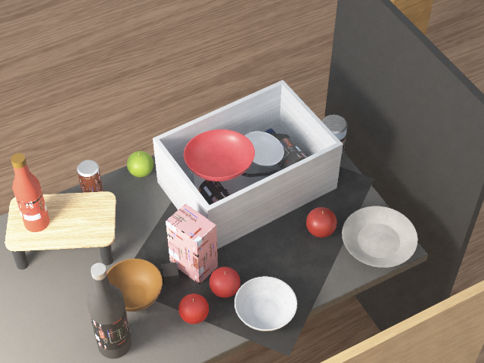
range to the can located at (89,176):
2.10 m
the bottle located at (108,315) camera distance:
1.80 m
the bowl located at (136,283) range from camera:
2.06 m
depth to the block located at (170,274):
2.04 m
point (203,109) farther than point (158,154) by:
1.31 m
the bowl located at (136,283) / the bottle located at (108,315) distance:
0.26 m
